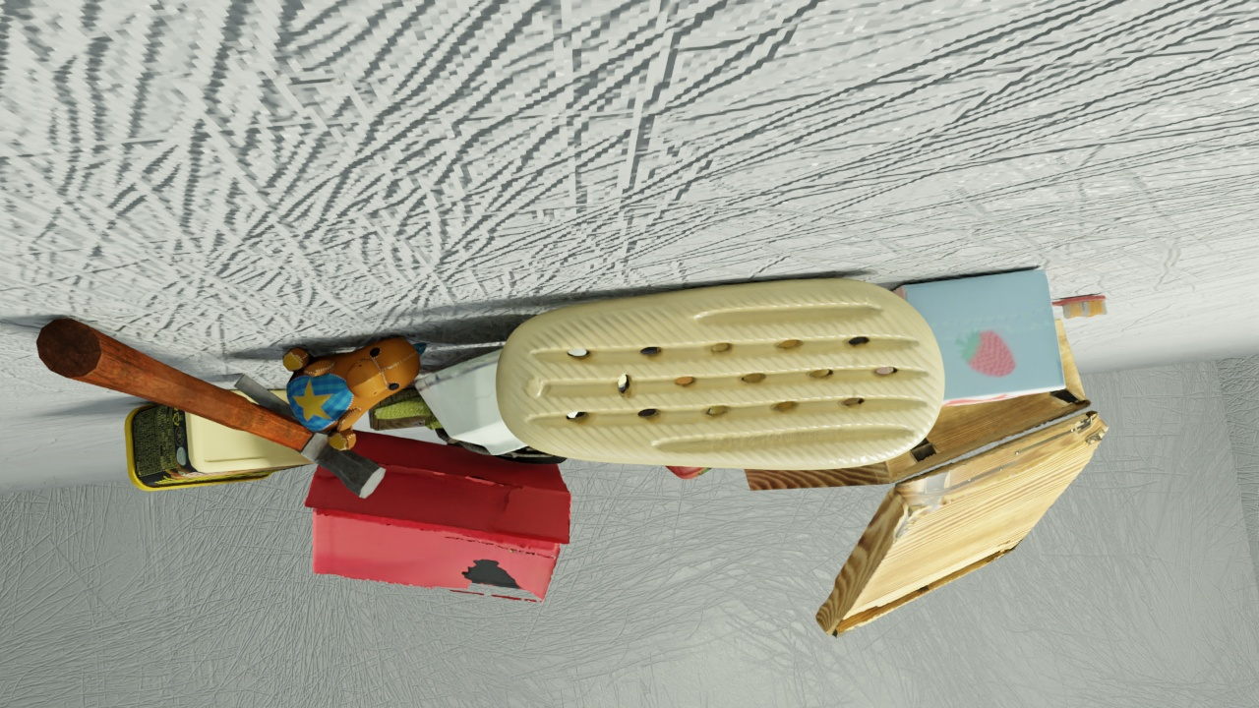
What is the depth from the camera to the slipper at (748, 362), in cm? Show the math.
Edge pixels: (497, 373), (943, 373)
Real size across the view: about 26.2 cm
Size in the image = 943 - 497 = 446 px
Focal length: about 900 px
Distance from the camera = focal length * real size / size in the image = 900 * 26.2 / 446 = 52.9 cm
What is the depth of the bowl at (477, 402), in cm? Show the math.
Edge pixels: (472, 358), (497, 455)
Real size across the view: about 6.4 cm
Size in the image = sqrt((497 - 472)^2 + (455 - 358)^2) = 100 px
Distance from the camera = focal length * real size / size in the image = 900 * 6.4 / 100 = 57.6 cm
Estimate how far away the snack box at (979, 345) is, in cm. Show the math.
Edge pixels: (897, 294), (1044, 271)
Real size across the view: about 10.0 cm
Size in the image = sqrt((1044 - 897)^2 + (294 - 271)^2) = 149 px
Distance from the camera = focal length * real size / size in the image = 900 * 10.0 / 149 = 60.4 cm
